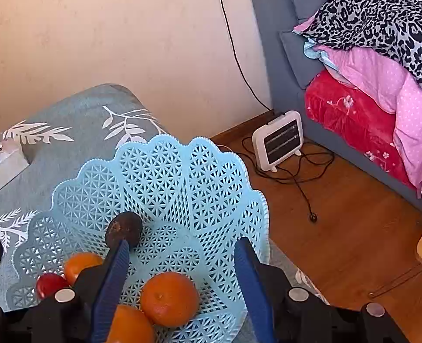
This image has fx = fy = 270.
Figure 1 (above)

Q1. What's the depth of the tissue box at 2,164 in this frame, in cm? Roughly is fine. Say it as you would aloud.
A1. thirty-six centimetres

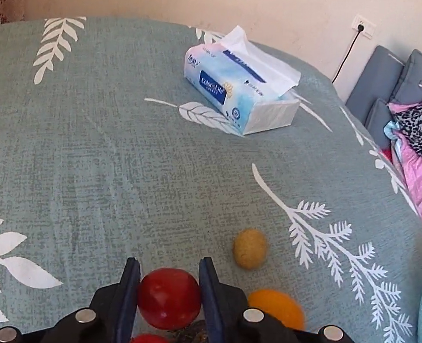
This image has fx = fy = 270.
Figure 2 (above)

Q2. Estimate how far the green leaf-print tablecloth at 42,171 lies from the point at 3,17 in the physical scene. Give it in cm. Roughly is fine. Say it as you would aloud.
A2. eighty-nine centimetres

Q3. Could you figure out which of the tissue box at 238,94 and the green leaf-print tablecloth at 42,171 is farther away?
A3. the tissue box

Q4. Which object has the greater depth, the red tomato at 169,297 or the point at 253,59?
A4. the point at 253,59

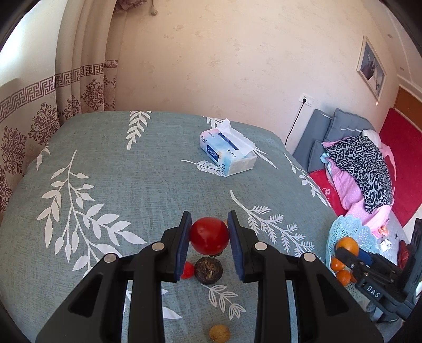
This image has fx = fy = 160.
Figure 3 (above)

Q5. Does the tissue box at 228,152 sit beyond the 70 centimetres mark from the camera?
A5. no

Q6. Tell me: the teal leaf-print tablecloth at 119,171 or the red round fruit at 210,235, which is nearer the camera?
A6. the red round fruit

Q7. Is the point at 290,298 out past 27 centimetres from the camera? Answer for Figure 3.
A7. no

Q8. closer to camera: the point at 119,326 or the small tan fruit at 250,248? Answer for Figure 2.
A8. the point at 119,326

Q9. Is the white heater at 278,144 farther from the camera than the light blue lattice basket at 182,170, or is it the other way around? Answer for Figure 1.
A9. the white heater

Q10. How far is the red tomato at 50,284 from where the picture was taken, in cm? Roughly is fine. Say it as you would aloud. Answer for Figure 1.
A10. sixteen centimetres

